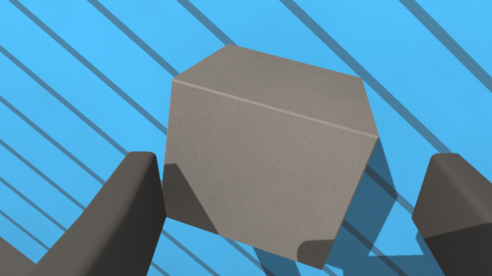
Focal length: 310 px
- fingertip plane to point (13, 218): 8 cm
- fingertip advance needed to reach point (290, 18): 5 cm
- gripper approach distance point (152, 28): 6 cm
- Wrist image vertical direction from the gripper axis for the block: Up
